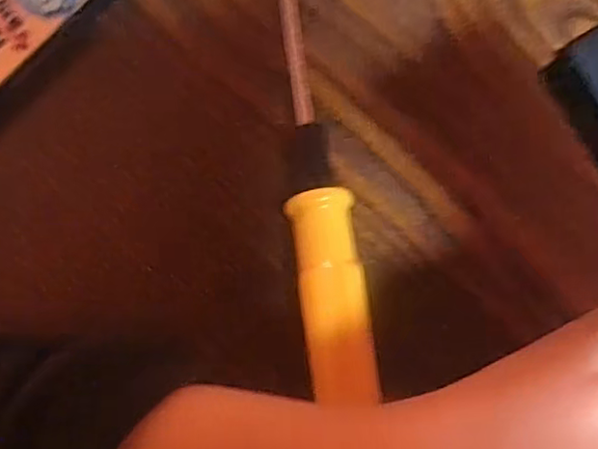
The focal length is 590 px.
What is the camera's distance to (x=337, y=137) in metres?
0.21

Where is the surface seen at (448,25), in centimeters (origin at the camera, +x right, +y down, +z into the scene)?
(4.7, -6.4, 22.1)

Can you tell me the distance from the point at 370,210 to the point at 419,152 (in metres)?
0.03

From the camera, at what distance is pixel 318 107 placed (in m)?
0.21

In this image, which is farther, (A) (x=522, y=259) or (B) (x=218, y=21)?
(B) (x=218, y=21)

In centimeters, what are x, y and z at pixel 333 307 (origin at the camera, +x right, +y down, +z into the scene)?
(0.9, 2.5, 17.6)

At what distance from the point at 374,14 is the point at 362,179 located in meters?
0.06

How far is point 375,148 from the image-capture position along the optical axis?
21.1 centimetres

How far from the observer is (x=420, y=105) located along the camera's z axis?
0.703 feet

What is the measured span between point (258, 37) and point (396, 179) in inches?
2.74

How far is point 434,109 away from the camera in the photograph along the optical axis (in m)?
0.21

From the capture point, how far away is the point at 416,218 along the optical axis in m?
0.20

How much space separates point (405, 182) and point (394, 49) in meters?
0.05

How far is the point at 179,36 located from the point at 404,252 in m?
0.11

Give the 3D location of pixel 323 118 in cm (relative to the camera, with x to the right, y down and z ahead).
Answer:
(0.6, -3.4, 21.1)

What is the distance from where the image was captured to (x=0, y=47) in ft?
0.68

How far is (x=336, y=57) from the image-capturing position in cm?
21.7

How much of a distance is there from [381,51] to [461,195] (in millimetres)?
56

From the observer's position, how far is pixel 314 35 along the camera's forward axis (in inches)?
8.65
